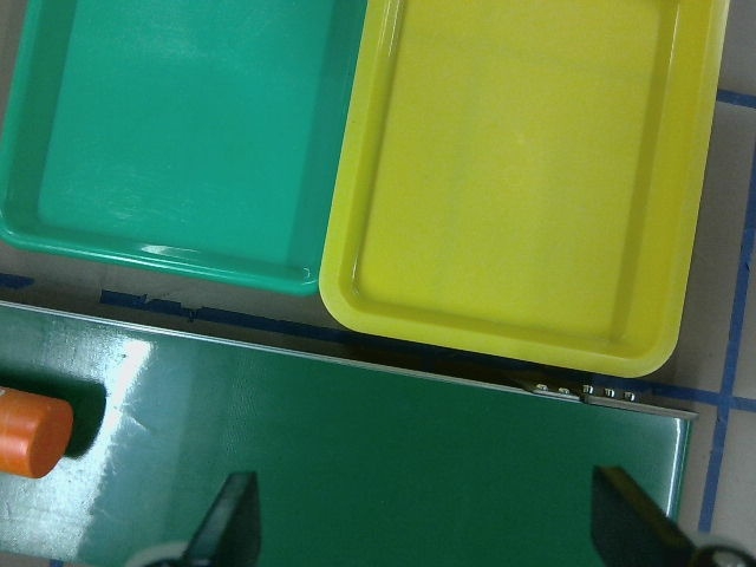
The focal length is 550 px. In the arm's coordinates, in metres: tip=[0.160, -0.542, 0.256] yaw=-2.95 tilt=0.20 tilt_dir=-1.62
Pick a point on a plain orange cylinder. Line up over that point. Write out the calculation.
Plain orange cylinder: at (36, 422)
Spot straight below the gripper: (387, 401)
Gap right in the image ≈ -0.203 m
Gap up in the image ≈ -0.005 m
Image right, in the arm's axes = (cos(yaw), sin(yaw)) = (cos(-2.95), sin(-2.95)) = (-0.982, -0.190)
Image up, in the arm's axes = (-sin(yaw), cos(yaw)) = (0.190, -0.982)
Move = gap right × image right + gap up × image up = -0.203 × (-0.982, -0.190) + (-0.005) × (0.190, -0.982) = (0.198, 0.043) m
New position = tip + move = (0.160, -0.542) + (0.198, 0.043) = (0.358, -0.499) m
Length of the move = √(0.198² + 0.043²) = 0.203 m
Already lined up (within 0.02 m)? 0.203 ≥ 0.02, so no
